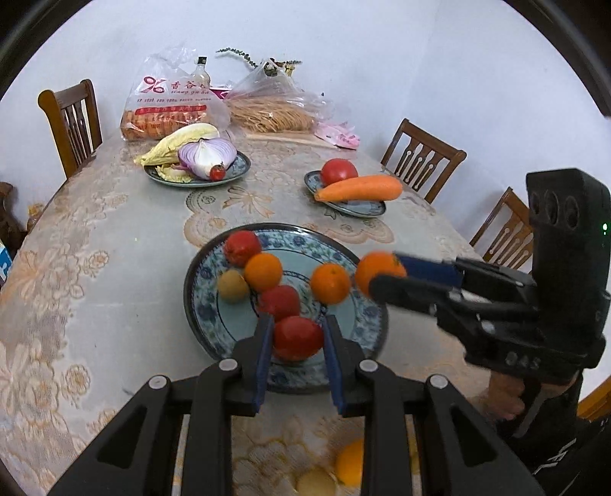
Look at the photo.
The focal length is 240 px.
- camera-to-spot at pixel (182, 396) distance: 6 centimeters
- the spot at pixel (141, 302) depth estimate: 16 centimeters
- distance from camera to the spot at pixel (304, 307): 20 centimeters
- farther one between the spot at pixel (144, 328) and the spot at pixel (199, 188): the spot at pixel (199, 188)
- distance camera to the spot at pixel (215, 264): 20 centimeters
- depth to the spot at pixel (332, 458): 11 centimeters
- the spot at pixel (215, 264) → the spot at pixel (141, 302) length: 7 centimeters
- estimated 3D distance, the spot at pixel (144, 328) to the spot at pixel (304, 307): 13 centimeters
